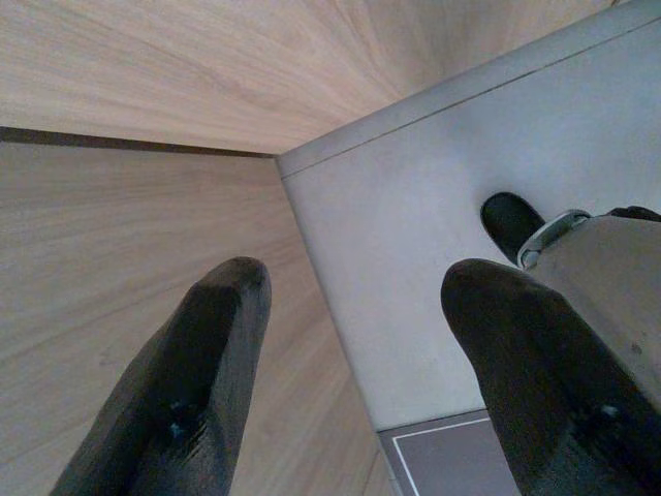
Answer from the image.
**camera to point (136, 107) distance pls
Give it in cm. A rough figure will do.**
31

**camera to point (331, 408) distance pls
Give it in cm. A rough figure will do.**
63

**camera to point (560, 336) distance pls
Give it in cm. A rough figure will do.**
6

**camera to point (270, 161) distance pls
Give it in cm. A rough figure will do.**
70

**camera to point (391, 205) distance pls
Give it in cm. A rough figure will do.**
68

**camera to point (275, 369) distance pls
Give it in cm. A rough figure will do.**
52

